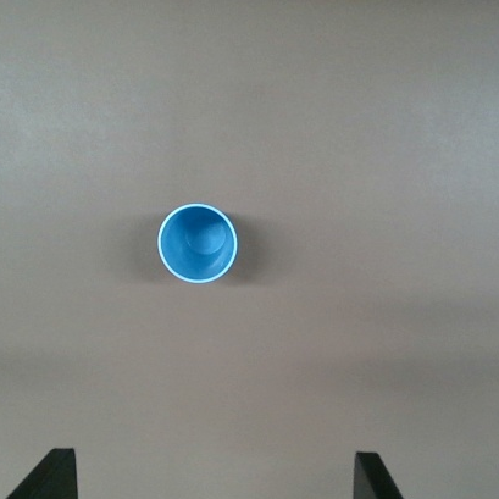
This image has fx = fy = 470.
Along the approach direction, how far is the cup past the fingertips?

41.2 cm

The cup, left of the hand or right of it?

left

How far above or below the gripper's pointing line does the cup sit in the in-hand camera?

up: 7.7 cm

